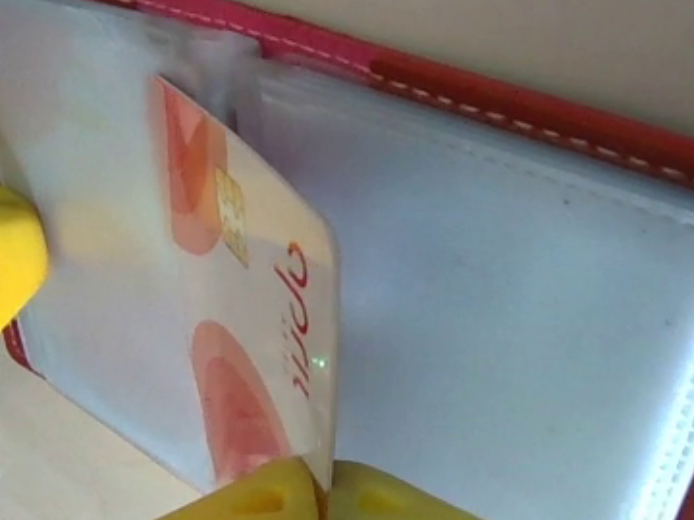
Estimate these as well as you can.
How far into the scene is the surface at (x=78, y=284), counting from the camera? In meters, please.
Around 0.146 meters.
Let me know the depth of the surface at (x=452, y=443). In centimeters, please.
I'd say 10.4 centimeters.
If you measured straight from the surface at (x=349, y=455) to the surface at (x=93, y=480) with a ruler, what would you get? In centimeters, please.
~12.1 centimeters
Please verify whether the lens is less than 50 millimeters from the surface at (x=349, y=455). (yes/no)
no
